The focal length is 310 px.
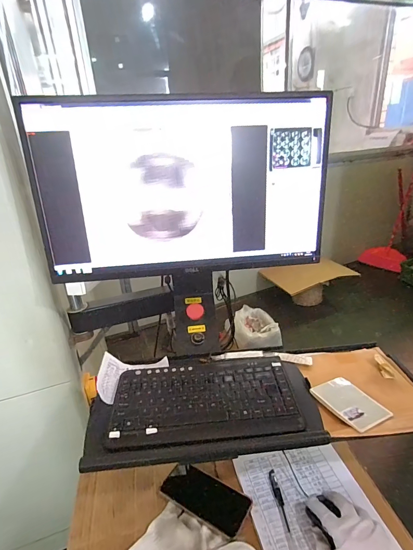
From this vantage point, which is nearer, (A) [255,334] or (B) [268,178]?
(B) [268,178]

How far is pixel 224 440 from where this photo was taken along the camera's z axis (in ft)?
1.615

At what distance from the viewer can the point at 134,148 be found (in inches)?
21.74

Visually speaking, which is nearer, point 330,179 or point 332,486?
point 332,486

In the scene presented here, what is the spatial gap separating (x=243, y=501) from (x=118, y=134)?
691mm

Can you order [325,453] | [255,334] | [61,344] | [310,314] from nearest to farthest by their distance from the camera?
1. [325,453]
2. [61,344]
3. [255,334]
4. [310,314]

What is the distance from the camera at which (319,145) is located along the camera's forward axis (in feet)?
1.918

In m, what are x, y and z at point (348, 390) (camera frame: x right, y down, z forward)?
(0.255, 0.208, 0.559)

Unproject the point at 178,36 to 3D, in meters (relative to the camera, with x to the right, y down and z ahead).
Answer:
(-0.201, -1.722, 2.239)

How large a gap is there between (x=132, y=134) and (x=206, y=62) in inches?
87.03

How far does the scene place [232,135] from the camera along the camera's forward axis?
0.559 metres

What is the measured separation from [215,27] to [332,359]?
2325 mm

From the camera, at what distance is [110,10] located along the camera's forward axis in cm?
212.4

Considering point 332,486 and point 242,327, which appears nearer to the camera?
point 332,486

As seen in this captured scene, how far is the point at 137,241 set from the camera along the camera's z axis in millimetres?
612

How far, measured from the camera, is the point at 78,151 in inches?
21.07

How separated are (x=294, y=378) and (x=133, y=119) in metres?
0.548

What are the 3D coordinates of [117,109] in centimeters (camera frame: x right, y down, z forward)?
(-15.5, -28.8, 53.9)

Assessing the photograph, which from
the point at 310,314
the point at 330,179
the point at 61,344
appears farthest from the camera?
the point at 330,179

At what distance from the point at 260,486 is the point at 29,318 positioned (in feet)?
1.900

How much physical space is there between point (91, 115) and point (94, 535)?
72.5 centimetres

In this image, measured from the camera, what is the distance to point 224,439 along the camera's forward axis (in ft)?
1.617

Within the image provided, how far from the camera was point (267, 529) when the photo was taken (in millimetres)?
522
